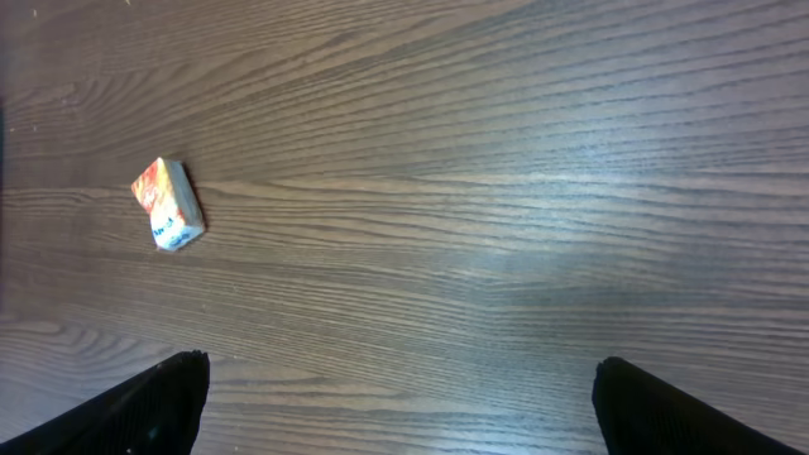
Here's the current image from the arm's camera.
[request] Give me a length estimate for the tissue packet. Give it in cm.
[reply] I'd guess 8.2 cm.
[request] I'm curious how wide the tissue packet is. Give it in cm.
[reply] About 4.7 cm across.
